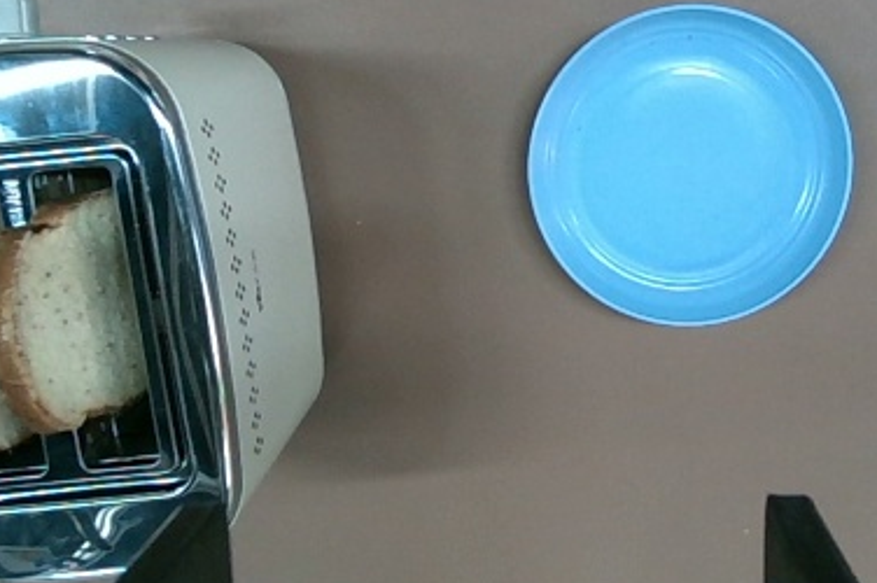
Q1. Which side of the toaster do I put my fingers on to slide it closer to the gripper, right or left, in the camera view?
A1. Left

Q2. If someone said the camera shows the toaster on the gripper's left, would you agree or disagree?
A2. Agree

